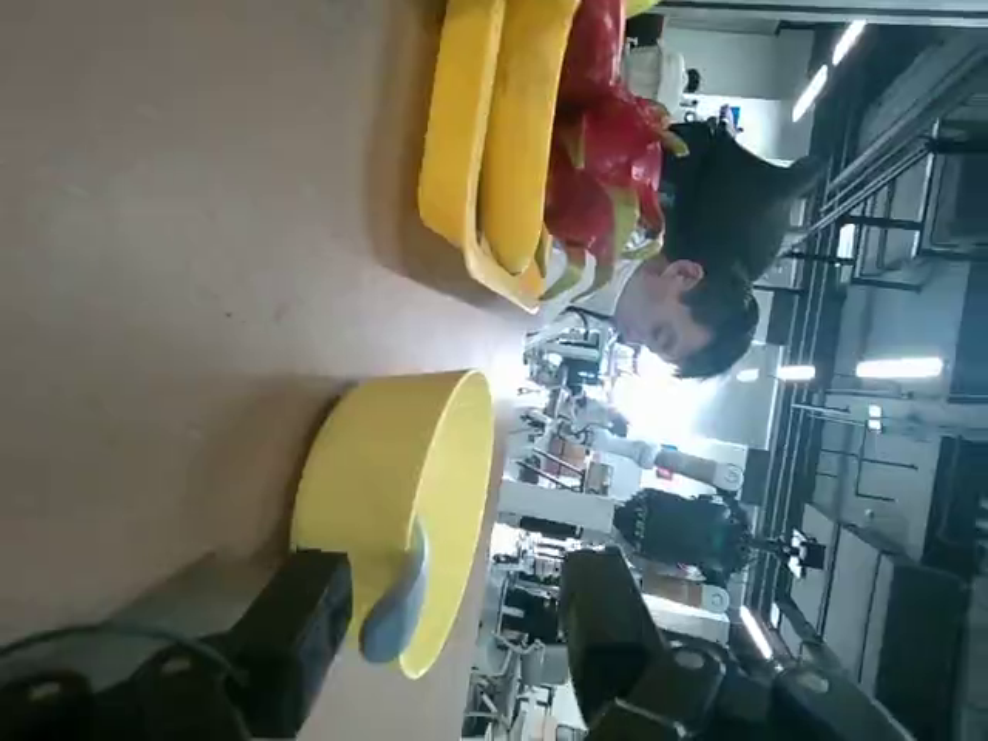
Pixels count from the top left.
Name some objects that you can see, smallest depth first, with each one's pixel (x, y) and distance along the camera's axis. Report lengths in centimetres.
1. yellow bowl: [392, 451]; 19.0 cm
2. yellow tray: [499, 64]; 29.5 cm

